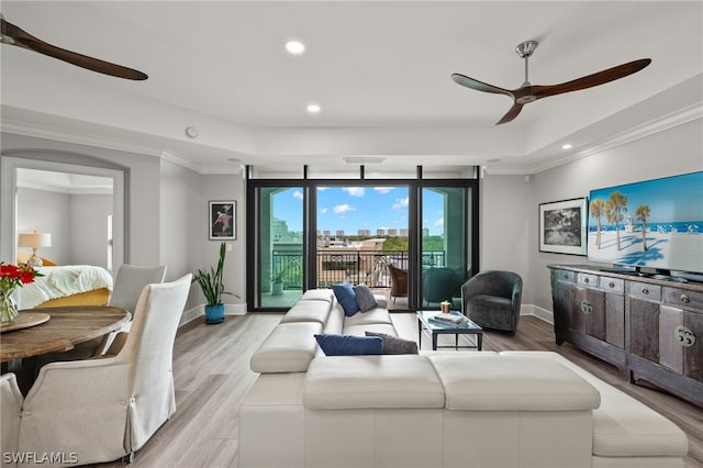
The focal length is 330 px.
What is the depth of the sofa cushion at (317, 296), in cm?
383.6
